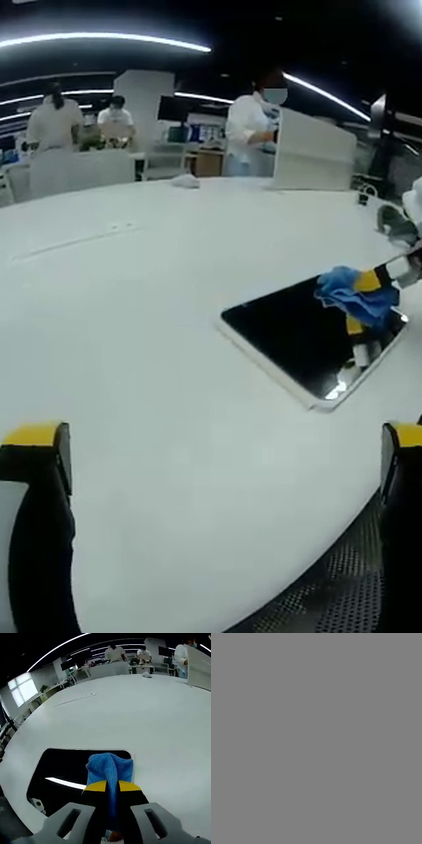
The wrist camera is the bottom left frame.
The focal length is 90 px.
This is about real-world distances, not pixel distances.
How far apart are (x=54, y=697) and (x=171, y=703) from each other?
2.991 ft

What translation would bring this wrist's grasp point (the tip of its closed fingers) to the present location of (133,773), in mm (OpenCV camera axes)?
(30, 1, 12)

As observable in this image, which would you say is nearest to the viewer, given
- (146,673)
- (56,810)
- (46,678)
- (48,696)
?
(56,810)

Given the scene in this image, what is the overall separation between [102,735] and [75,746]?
6.9 centimetres

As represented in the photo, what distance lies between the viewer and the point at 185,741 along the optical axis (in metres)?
0.148

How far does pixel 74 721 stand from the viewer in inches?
11.64

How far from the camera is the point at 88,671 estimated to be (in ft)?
5.385

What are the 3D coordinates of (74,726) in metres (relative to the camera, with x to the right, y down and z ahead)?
(-0.095, -0.039, 0.275)

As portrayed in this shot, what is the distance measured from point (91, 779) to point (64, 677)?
5.936 m

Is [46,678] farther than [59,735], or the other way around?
[46,678]

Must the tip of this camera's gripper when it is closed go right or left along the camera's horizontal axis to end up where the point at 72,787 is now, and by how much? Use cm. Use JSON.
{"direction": "left", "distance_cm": 7.2}

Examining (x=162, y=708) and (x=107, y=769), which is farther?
(x=162, y=708)

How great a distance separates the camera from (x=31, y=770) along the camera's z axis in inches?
7.48

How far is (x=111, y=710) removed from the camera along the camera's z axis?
0.938 ft

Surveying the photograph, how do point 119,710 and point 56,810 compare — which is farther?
point 119,710

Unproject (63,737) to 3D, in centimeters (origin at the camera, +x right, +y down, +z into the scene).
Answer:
(-12.2, -0.3, 24.9)

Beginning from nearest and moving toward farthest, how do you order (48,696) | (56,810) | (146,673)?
(56,810), (146,673), (48,696)

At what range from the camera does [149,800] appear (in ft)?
0.335

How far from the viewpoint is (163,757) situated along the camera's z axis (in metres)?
0.143

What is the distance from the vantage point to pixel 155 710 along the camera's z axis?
0.241 meters

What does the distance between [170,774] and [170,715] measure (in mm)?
176

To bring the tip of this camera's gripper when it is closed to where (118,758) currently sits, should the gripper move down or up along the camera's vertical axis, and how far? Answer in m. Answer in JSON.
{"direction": "up", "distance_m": 0.029}

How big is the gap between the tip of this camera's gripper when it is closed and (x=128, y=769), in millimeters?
23

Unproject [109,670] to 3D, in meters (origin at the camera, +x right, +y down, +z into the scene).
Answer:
(0.039, -0.803, 0.877)

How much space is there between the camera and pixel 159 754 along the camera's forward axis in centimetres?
14.9

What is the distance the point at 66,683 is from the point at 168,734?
15.118 ft

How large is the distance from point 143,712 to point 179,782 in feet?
0.676
